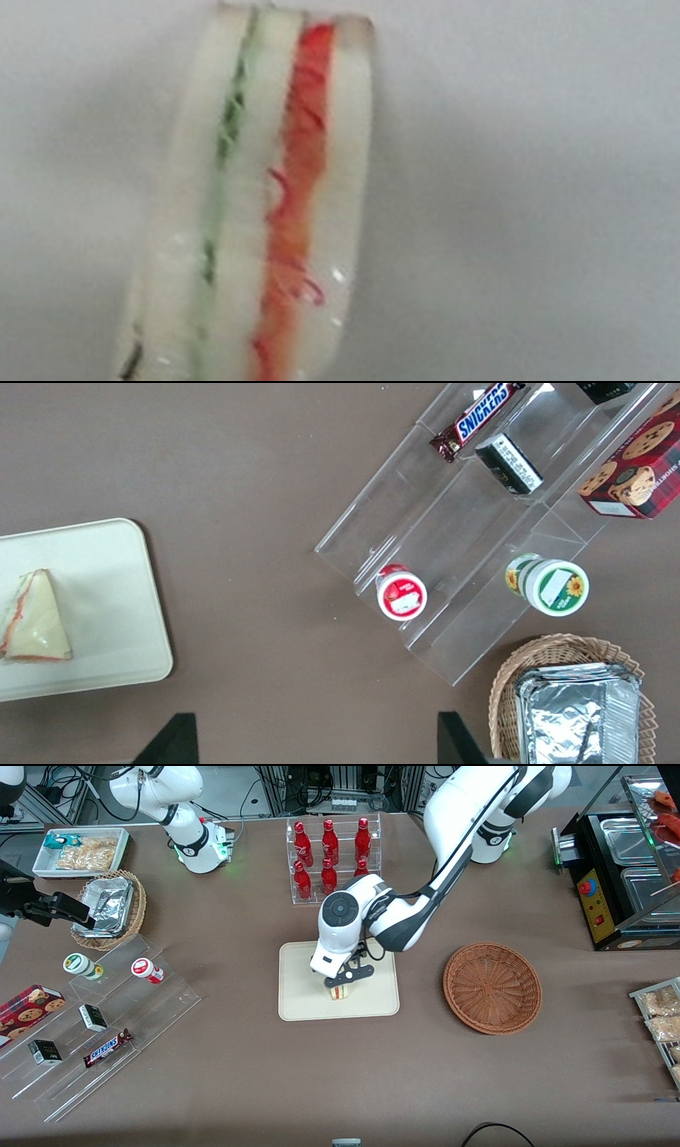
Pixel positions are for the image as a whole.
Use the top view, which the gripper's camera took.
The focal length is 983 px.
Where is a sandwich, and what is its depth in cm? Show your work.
Location: (243, 291)
Edge pixels: (136, 266), (350, 305)
Apparent size = sqrt((350 - 136)^2 + (305 - 266)^2) = 218 px
Real size ≈ 5.5 cm
Distance from the camera = focal length * real size / apparent size = 983 * 5.5 / 218 = 24.8 cm
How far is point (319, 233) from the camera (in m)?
0.250
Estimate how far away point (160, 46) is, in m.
0.289
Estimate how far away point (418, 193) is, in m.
0.301
